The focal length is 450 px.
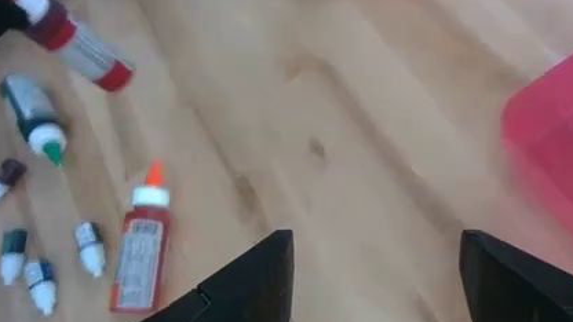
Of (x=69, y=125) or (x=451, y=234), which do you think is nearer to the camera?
(x=451, y=234)

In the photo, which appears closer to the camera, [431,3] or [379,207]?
[379,207]

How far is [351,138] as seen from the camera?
0.340 metres

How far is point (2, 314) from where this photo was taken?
42.2cm

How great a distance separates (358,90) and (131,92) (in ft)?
0.744

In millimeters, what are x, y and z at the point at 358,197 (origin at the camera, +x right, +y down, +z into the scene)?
(53, 27, 322)

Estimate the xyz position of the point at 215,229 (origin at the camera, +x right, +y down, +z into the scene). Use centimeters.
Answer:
(-5.5, 5.4, 36.3)

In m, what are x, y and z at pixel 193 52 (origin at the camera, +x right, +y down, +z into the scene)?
(-0.085, -0.101, 0.438)

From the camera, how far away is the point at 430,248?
28.9cm

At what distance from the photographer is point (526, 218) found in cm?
26.9

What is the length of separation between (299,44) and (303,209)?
0.480ft

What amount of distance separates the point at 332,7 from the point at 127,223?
0.799 feet

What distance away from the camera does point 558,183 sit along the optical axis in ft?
0.879

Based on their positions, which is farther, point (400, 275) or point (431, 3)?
point (431, 3)

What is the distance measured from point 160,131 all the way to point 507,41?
300mm

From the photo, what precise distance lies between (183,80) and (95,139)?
103 mm

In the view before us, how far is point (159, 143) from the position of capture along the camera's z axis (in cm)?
41.6

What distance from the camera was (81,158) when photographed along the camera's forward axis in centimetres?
44.8

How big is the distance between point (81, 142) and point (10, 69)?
16.3 centimetres

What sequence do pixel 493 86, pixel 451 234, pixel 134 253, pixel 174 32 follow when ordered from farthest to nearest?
pixel 174 32 → pixel 134 253 → pixel 493 86 → pixel 451 234

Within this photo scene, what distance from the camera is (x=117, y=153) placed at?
0.433 m

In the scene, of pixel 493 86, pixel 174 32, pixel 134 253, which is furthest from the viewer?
pixel 174 32

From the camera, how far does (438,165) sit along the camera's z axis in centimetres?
30.5
